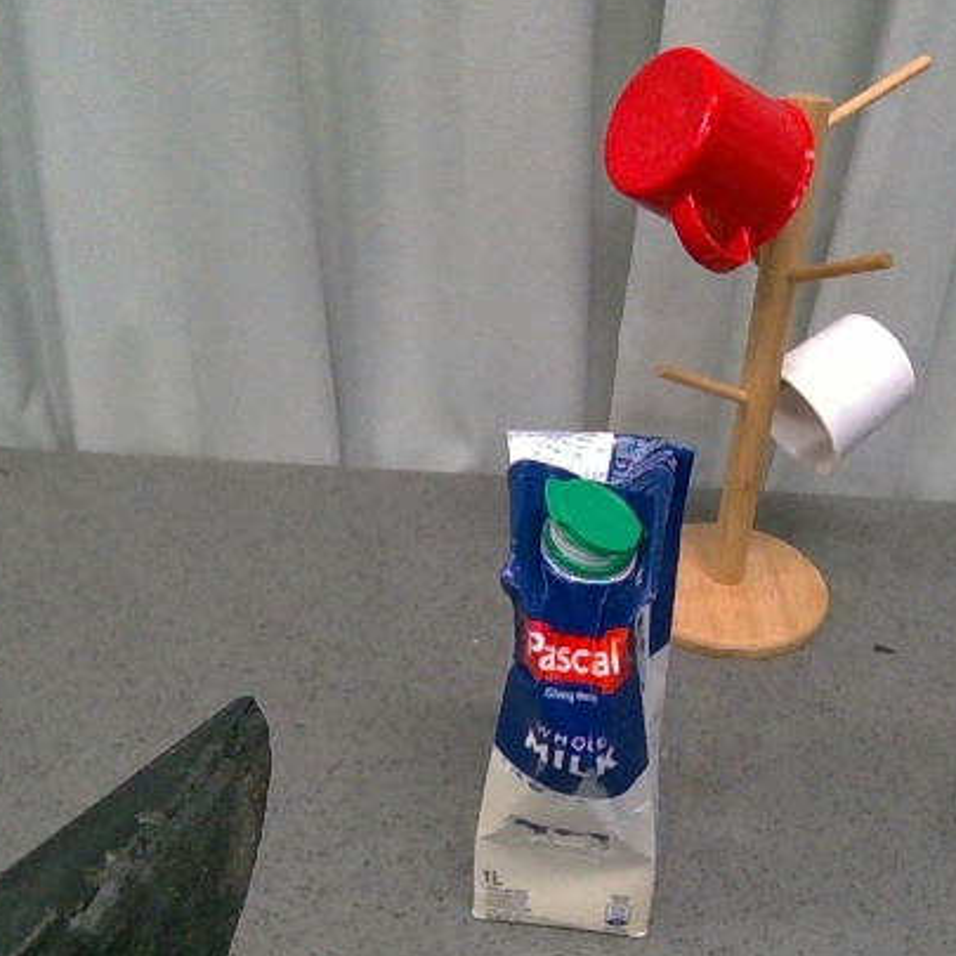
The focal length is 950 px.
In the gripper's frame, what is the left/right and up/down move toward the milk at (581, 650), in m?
0.006 m to the left; 0.106 m down
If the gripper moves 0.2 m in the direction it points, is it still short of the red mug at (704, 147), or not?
yep
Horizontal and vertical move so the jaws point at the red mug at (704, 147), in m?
0.046 m to the right; 0.022 m up
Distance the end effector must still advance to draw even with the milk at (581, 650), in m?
approx. 0.165 m
